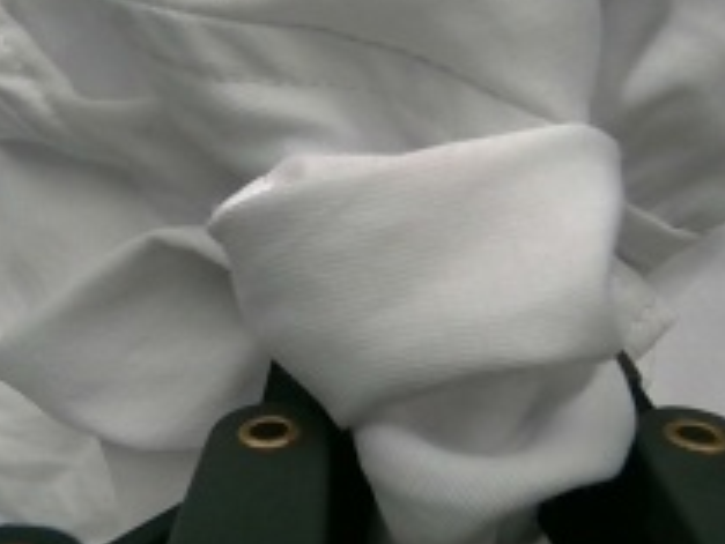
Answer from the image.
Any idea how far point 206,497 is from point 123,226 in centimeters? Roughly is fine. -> 5 centimeters
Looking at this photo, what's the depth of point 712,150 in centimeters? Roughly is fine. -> I'd estimate 9 centimeters.
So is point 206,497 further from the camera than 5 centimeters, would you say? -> Yep.
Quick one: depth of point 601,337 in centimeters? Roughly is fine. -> Estimated at 7 centimeters.
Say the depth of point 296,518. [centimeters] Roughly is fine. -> The depth is 6 centimeters.
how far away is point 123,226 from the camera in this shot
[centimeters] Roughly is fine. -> Roughly 10 centimeters.
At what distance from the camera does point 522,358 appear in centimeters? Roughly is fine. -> Close to 7 centimeters.
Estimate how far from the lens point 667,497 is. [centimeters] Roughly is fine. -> Approximately 6 centimeters.
